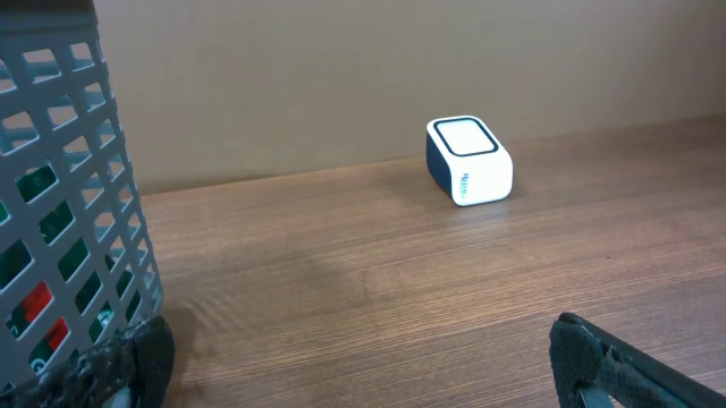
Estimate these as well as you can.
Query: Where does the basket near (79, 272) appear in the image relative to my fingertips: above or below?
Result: In the image, the basket near (79, 272) is above the fingertips.
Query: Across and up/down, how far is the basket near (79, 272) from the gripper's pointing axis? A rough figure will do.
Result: It's 16 centimeters left and 5 centimeters down in the gripper's frame.
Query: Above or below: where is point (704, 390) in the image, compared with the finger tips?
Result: Point (704, 390) appears below the finger tips in the image.
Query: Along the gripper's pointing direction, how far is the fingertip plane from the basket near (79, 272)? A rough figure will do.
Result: Still 9 centimeters.
